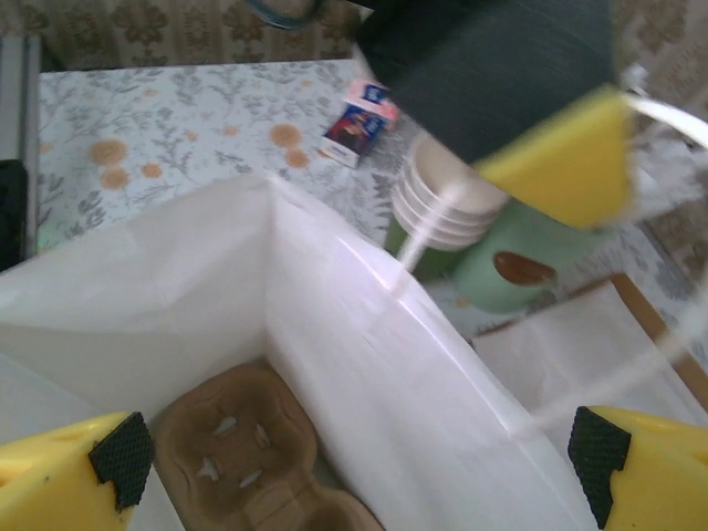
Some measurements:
Estimate how far from the lens pixel column 90, row 228 is. (Unit: inches) About 17.0 inches from the camera.
distance from camera to pixel column 226, row 458? (Unit: inches) Estimated at 13.6 inches.
Does pixel column 579, row 111 appear closer to the camera than pixel column 122, row 104 in this picture? Yes
Of pixel column 169, row 209 and pixel column 547, row 365, which lies nearer to the camera? Pixel column 169, row 209 sits closer.
What's the z-distance of pixel column 523, row 121 from the camera? (Unit: inches) 4.0 inches.
